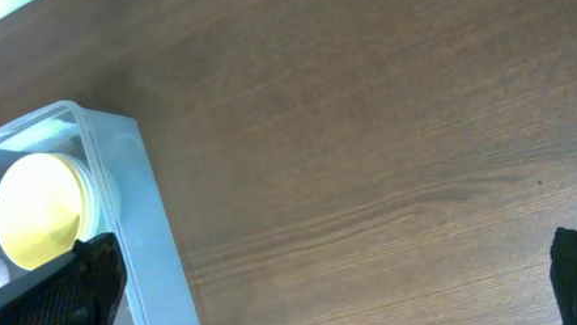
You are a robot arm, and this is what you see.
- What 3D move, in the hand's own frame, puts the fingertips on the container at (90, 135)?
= Left by 0.230 meters, down by 0.128 meters, forward by 0.283 meters
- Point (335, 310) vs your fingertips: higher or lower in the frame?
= Lower
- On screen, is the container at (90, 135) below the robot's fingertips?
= No
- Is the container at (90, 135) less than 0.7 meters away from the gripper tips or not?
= Yes
